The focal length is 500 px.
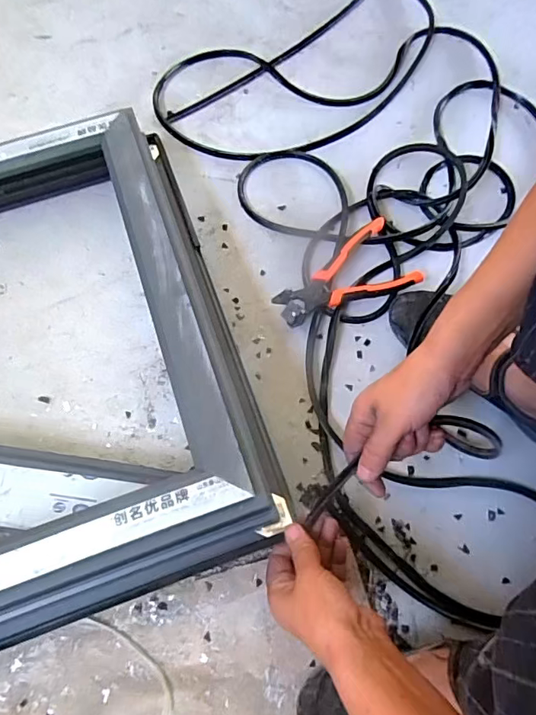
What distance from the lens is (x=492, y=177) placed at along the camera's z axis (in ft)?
2.154

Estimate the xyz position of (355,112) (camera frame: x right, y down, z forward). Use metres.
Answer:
(0.121, -0.340, 0.696)

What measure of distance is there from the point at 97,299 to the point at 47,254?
0.094 meters

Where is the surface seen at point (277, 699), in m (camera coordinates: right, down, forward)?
(0.009, 0.313, 0.458)

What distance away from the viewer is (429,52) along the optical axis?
2.390ft

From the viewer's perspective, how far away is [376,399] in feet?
1.311

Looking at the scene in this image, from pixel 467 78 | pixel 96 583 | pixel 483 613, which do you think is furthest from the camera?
pixel 467 78

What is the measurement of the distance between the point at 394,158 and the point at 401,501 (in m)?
0.434

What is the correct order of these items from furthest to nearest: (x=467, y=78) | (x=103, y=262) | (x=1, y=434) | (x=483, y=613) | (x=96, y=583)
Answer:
(x=467, y=78), (x=103, y=262), (x=1, y=434), (x=483, y=613), (x=96, y=583)

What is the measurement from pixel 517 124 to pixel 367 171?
233mm

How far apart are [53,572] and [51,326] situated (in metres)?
0.307

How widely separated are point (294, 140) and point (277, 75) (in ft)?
0.384

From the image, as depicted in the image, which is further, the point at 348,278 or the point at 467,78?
the point at 467,78

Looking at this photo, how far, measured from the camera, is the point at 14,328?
593mm

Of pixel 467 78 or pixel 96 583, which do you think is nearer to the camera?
pixel 96 583

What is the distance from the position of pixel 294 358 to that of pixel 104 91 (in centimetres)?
47.9

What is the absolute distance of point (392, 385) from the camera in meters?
0.397

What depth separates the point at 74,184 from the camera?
2.128 feet

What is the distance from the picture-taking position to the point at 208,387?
43.8 centimetres

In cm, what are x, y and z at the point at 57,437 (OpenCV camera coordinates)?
(-23.1, 8.7, 54.9)

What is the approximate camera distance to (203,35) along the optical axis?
0.737 meters

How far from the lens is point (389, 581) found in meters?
0.500

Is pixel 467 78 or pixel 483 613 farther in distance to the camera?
pixel 467 78
